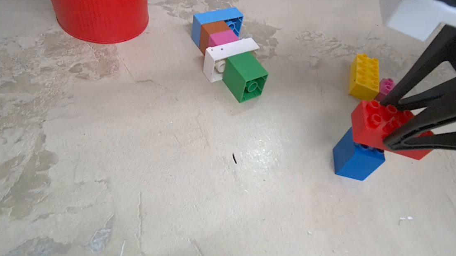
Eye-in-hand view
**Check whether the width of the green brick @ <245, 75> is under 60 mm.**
yes

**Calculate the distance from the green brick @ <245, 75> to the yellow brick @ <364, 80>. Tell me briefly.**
Best guess: 166 mm.

